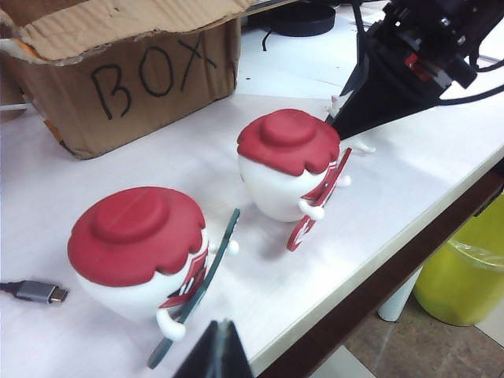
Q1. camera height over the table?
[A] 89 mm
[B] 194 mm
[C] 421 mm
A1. [B]

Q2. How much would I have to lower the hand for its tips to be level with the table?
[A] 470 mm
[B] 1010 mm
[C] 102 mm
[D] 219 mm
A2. [C]

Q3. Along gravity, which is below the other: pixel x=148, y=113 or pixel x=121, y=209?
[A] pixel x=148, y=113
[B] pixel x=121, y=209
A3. [A]

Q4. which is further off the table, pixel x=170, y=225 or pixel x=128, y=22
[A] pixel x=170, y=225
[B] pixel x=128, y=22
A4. [B]

